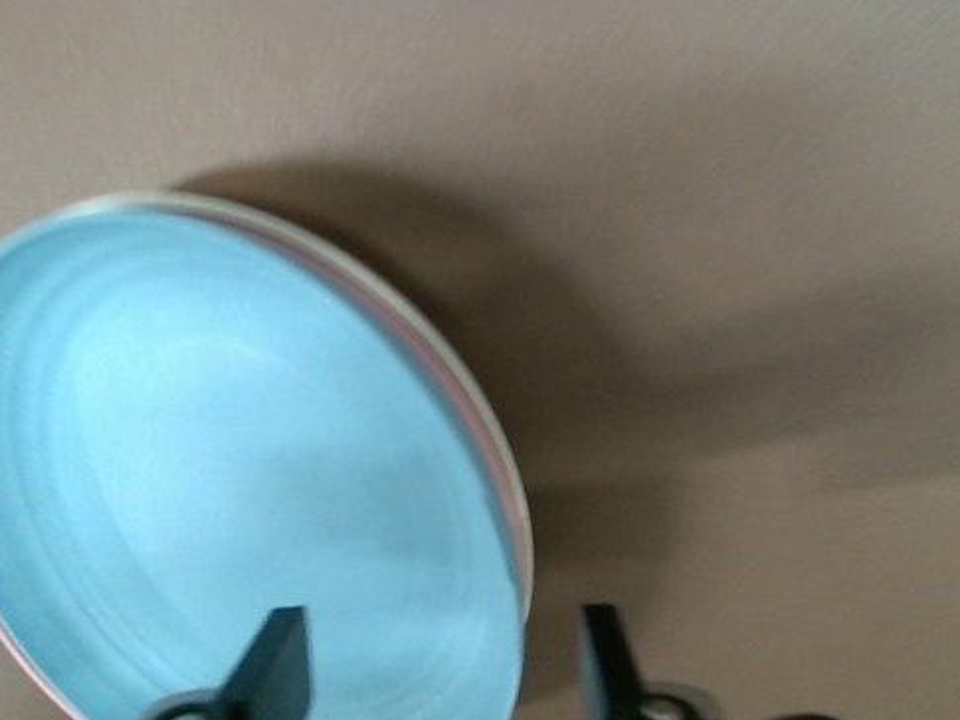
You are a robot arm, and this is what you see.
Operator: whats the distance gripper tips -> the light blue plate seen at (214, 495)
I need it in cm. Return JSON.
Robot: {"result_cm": 10.9}
